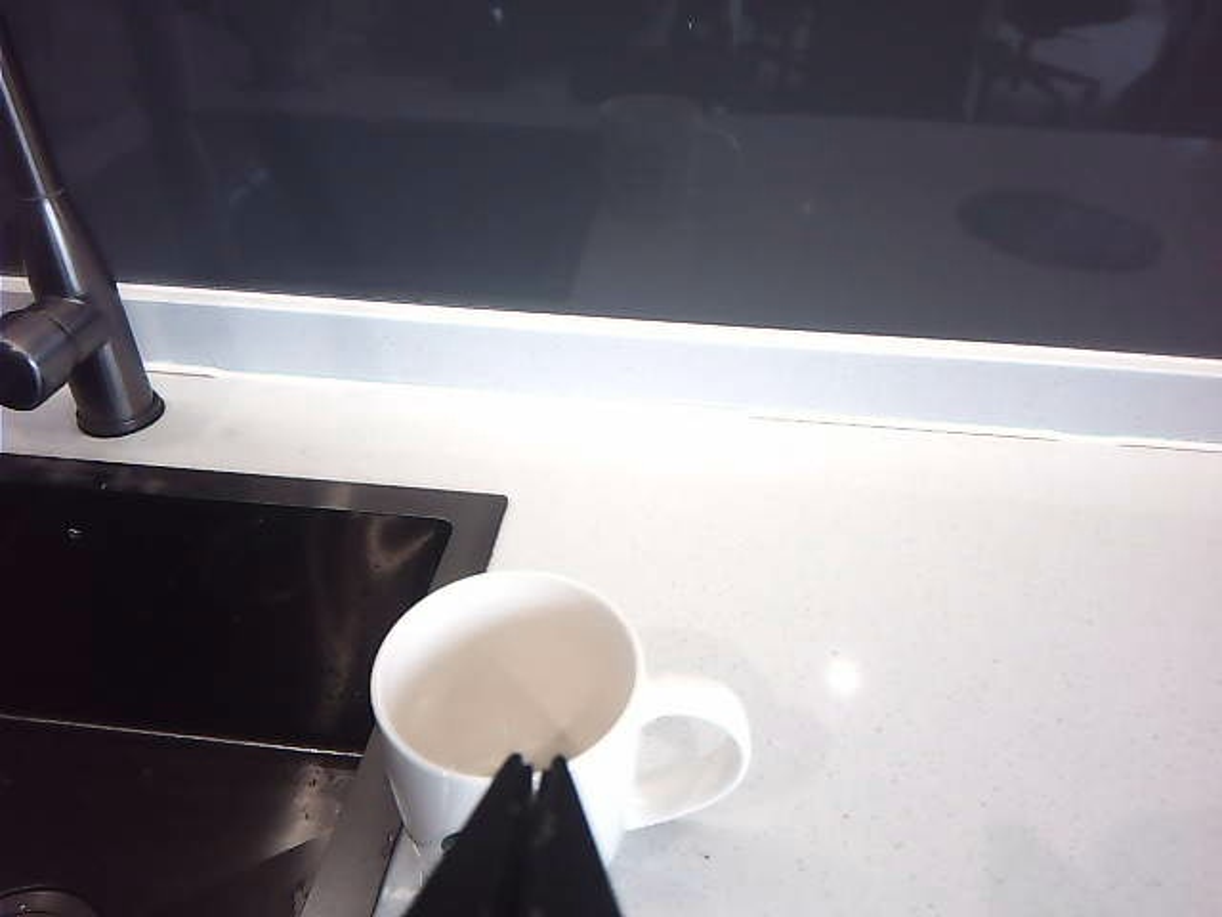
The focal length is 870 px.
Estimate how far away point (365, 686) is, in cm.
37.8
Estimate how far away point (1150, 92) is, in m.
0.455
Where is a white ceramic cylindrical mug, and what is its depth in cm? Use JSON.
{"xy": [506, 663], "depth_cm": 31.7}
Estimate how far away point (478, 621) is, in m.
0.306
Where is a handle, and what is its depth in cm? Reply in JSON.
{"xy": [694, 784], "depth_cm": 32.4}
